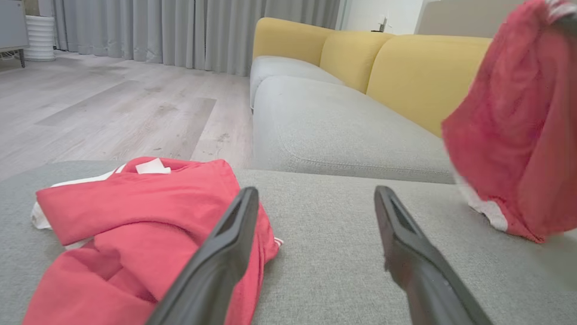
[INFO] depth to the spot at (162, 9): 3255 mm
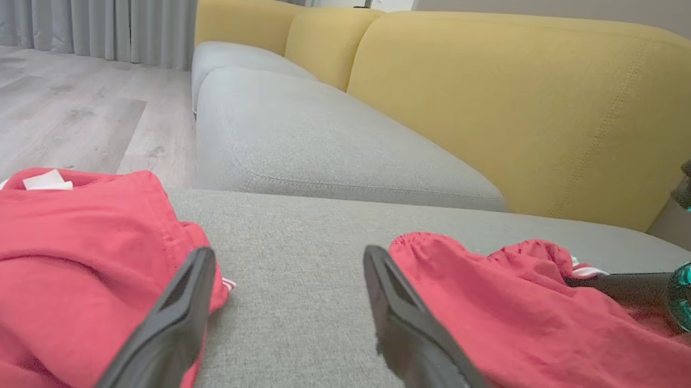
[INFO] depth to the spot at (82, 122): 1524 mm
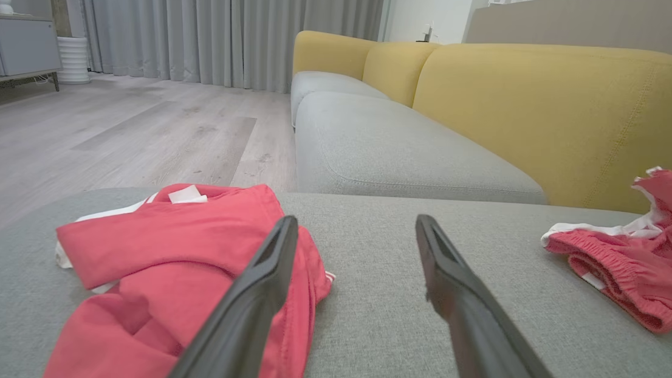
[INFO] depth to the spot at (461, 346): 69 mm
